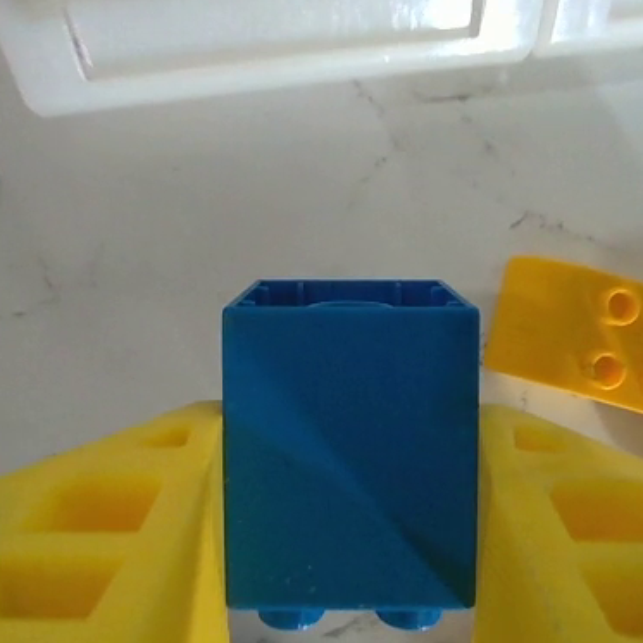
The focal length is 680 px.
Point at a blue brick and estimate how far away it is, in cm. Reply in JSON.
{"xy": [350, 450], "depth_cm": 8.2}
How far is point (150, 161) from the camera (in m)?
0.184
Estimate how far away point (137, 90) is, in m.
0.155
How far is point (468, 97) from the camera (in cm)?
19.3
